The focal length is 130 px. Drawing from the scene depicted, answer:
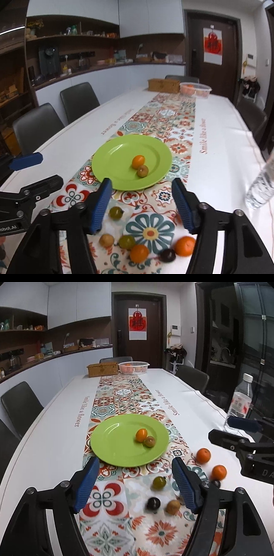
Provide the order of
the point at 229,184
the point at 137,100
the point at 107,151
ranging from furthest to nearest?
the point at 137,100, the point at 107,151, the point at 229,184

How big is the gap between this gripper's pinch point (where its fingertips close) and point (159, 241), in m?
0.15

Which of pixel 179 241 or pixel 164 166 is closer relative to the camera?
pixel 179 241

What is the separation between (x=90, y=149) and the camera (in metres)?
0.42

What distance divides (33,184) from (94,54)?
214.8cm

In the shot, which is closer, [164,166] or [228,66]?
[164,166]

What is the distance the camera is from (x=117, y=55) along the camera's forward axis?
2.08 metres

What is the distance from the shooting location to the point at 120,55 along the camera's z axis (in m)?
2.08

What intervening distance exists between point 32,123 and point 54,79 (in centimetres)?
43.7

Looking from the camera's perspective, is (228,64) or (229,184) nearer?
(229,184)

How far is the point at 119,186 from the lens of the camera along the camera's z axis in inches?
10.51

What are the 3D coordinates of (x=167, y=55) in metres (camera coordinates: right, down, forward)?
(0.482, -1.342, 1.765)

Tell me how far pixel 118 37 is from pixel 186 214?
2416 millimetres

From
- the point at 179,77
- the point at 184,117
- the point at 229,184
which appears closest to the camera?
the point at 229,184

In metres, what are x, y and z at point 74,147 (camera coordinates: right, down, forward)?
(-0.230, 0.035, 0.439)

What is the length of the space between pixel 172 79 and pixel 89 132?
845 mm

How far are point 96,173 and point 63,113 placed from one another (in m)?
0.96

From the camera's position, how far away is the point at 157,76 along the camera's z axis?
5.960ft

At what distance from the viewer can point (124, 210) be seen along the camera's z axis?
233 millimetres

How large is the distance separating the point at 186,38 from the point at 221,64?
0.74 meters

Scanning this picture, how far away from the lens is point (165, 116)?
592 mm

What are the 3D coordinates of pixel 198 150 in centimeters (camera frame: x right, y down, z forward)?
(19.1, 4.2, 37.5)

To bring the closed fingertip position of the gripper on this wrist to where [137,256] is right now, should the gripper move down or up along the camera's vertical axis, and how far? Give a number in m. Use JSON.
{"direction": "down", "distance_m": 0.138}

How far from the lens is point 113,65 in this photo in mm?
1628

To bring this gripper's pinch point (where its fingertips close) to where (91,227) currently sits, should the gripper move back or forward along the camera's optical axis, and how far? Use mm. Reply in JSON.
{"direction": "back", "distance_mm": 68}

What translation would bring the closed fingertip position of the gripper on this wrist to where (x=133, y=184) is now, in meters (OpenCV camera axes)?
(-0.016, 0.060, 0.146)

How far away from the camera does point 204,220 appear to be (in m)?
0.06
